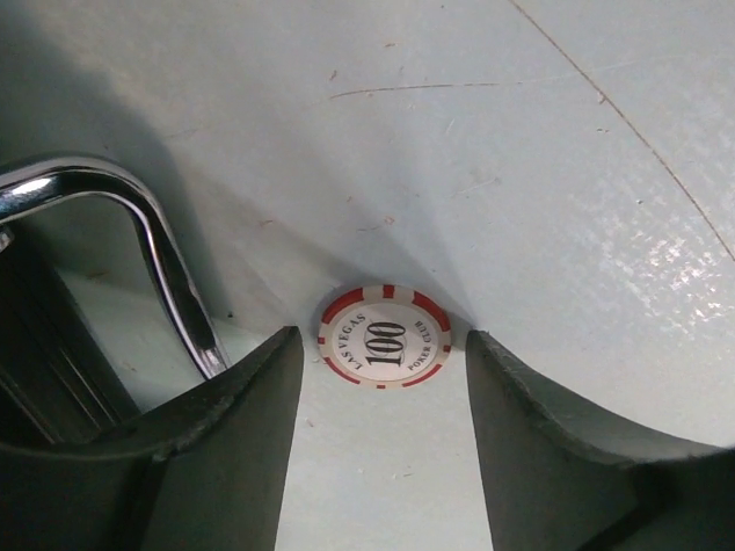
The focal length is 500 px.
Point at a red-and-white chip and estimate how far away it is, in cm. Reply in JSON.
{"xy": [385, 331], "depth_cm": 14.7}
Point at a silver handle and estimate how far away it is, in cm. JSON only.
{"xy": [16, 191], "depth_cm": 9.9}
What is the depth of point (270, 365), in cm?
11.2
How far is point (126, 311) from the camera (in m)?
0.147
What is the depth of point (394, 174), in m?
0.120
